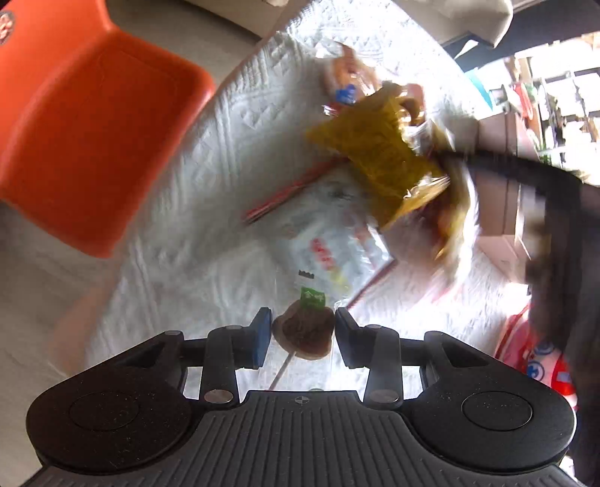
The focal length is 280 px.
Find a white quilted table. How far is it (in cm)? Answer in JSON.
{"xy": [180, 209], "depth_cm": 16.5}
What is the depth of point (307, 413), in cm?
5.6
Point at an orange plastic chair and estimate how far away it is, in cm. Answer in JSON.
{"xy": [86, 131], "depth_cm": 28.9}
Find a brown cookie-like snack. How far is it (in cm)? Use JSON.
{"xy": [305, 334], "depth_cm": 14.0}
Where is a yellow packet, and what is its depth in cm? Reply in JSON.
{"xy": [379, 157], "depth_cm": 18.3}
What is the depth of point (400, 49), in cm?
26.1
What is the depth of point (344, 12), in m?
0.23
